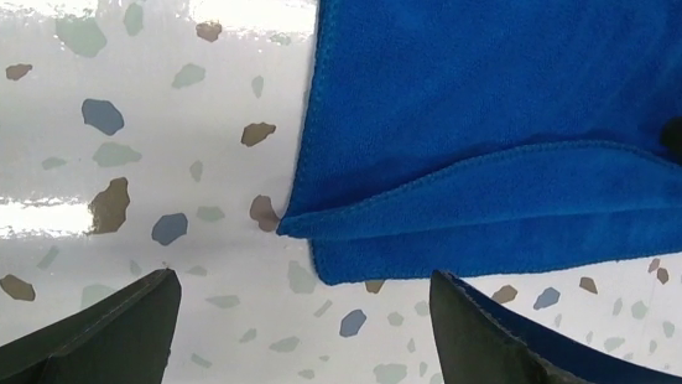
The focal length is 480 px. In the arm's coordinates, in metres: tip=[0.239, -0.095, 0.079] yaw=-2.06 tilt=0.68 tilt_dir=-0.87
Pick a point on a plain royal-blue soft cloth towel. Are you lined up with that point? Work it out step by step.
Plain royal-blue soft cloth towel: pixel (511, 46)
Where the gripper would land if lowered vertically: (261, 222)
Offset right in the image ~ 0.119 m
Offset up in the image ~ 0.079 m
Image right, in the arm's axes = (cos(yaw), sin(yaw)) = (cos(-2.06), sin(-2.06)) = (-0.470, -0.883)
Image up, in the arm's axes = (-sin(yaw), cos(yaw)) = (0.883, -0.470)
Move = offset right * image right + offset up * image up = 0.119 * (-0.470, -0.883) + 0.079 * (0.883, -0.470) = (0.014, -0.142) m
Goal = tip + move = (0.239, -0.095) + (0.014, -0.142) = (0.253, -0.237) m
Length of the move = sqrt(0.014**2 + (-0.142)**2) = 0.143 m
Lined up (within 0.02 m)? 0.143 >= 0.02, so no
